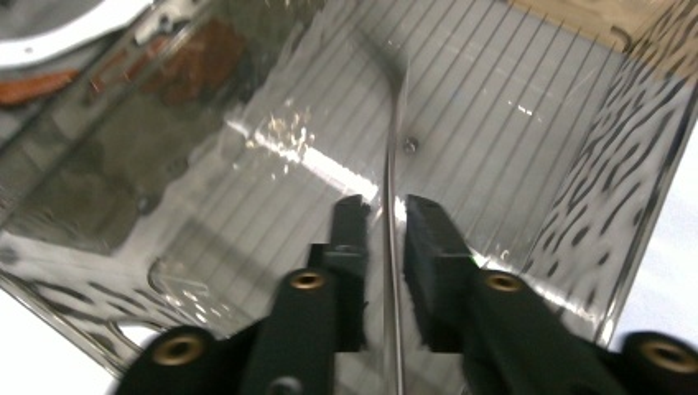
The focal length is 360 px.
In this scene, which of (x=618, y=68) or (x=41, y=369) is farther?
(x=618, y=68)

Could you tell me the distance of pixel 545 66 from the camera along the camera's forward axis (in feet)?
0.642

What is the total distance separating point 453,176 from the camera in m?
0.180

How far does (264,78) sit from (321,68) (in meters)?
0.031

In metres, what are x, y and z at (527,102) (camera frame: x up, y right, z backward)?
(0.050, 0.095, -0.190)

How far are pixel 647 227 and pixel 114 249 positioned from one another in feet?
0.709

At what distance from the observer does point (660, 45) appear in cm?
16.5

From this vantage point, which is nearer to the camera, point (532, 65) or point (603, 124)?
point (603, 124)

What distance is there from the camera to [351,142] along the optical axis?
7.50 inches

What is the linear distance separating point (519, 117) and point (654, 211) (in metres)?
0.098

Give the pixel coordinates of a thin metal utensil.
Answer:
[394,148]

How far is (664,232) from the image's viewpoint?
16.5cm

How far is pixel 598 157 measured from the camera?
0.512ft

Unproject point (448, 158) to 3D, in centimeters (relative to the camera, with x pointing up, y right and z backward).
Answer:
(2.0, 5.1, -18.3)

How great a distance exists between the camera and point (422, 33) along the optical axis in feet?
0.688

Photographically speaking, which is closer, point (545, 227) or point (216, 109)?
point (545, 227)

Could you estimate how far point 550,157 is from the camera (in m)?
0.179
